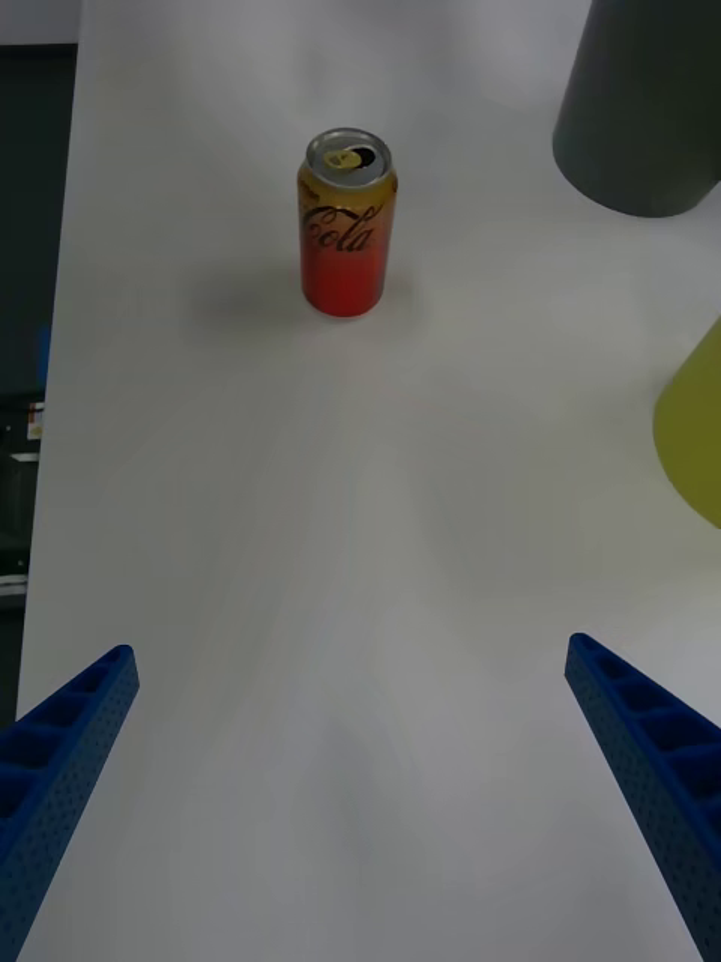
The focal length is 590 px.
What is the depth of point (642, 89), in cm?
44.5
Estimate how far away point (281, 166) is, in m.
0.523
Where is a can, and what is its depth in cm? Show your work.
Position in the image: (347, 223)
Opposite edges: (347, 128), (347, 317)
Span in the image = 317 - 128 = 189 px
Actual span ≈ 12.7 cm
Depth = focal length · actual span / span in the image = 590 · 12.7 / 189 = 39.6 cm
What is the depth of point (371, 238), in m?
0.388
